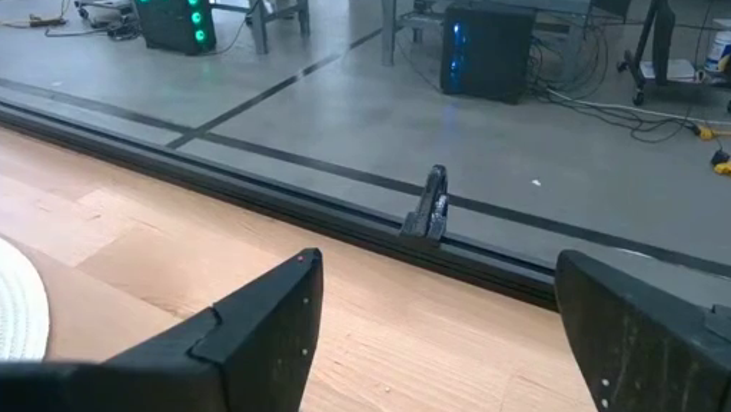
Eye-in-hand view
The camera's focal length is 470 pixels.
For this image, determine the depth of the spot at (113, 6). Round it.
around 137 in
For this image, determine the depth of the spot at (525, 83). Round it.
around 97 in
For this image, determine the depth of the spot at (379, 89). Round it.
around 104 in
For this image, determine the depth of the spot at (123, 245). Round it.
around 13 in
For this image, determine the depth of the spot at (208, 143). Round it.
around 84 in
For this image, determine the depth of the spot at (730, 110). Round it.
around 93 in
